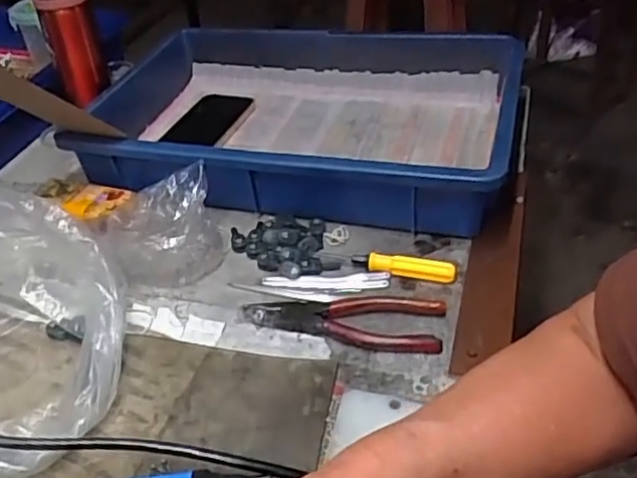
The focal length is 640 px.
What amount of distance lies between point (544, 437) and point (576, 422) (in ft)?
0.061

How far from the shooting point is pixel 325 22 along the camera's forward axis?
232.2cm

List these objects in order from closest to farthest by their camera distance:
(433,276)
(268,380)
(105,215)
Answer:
(268,380) → (433,276) → (105,215)

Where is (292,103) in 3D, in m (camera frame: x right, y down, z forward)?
(-0.031, -0.161, 0.749)

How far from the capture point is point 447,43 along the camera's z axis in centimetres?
68.9

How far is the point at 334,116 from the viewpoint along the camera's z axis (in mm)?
712

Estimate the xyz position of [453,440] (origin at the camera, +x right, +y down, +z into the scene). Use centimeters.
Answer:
(6.3, 9.5, 31.2)

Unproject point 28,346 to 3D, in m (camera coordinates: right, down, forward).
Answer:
(-0.230, 0.086, 0.495)

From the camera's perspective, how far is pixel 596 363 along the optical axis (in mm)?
335

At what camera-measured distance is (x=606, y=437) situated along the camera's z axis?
330mm

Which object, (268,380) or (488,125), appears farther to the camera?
(488,125)

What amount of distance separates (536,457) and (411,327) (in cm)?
17.5

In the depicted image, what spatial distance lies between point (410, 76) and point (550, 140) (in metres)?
0.985

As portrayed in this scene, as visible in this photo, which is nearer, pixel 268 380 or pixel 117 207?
pixel 268 380

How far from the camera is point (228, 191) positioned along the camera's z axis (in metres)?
0.587

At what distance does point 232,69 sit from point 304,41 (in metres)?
0.107

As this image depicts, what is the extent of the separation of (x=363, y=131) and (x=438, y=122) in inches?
3.12

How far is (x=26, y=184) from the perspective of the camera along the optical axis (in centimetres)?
67.9

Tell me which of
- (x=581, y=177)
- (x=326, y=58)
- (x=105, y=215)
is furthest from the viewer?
(x=581, y=177)

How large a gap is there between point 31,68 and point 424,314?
718mm

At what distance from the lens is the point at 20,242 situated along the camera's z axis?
0.467 metres

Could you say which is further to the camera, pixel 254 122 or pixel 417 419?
pixel 254 122

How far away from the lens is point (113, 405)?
447mm
